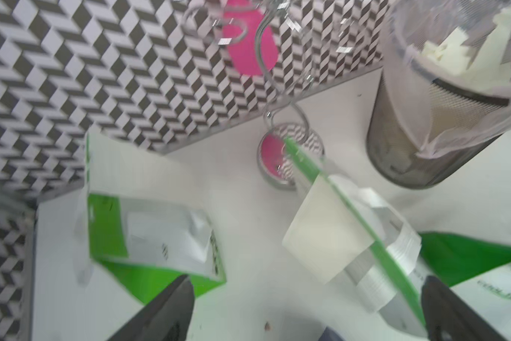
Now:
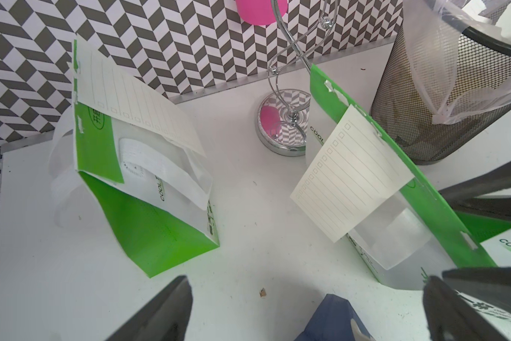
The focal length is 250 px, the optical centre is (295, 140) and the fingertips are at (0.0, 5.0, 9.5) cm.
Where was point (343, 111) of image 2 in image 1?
[314, 178]
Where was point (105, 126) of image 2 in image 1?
[113, 206]
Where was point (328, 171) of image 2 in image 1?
[310, 226]
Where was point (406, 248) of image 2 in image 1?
[387, 291]
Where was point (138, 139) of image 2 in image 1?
[143, 210]
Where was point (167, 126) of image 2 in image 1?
[170, 191]
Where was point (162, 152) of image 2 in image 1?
[164, 217]
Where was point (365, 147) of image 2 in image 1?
[336, 211]
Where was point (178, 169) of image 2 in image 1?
[179, 230]
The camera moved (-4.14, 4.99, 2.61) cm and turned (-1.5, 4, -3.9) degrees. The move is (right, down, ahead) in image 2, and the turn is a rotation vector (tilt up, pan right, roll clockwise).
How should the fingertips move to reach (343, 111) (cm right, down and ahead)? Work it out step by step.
In image 1: (314, 178)
Lens distortion: small, but non-square pixels can throw off triangulation
Depth by eye ≈ 21.6 cm
Right of the camera ≈ 4.1 cm
Down from the camera ≈ -2.3 cm
Offset = (right, down, depth) - fingertips = (4.1, -2.3, 21.6) - (0.0, 5.0, 9.5) = (4.1, -7.3, 12.1) cm
Between the fingers? no
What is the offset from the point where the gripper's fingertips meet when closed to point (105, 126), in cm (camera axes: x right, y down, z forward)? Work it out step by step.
In image 1: (113, 206)
Lens distortion: small, but non-square pixels can throw off triangulation
Depth by eye ≈ 19.2 cm
Right of the camera ≈ -14.8 cm
Down from the camera ≈ -1.0 cm
Offset = (right, down, depth) - fingertips = (-14.8, -1.0, 19.2) - (0.0, 5.0, 9.5) = (-14.8, -6.0, 9.7) cm
Between the fingers? no
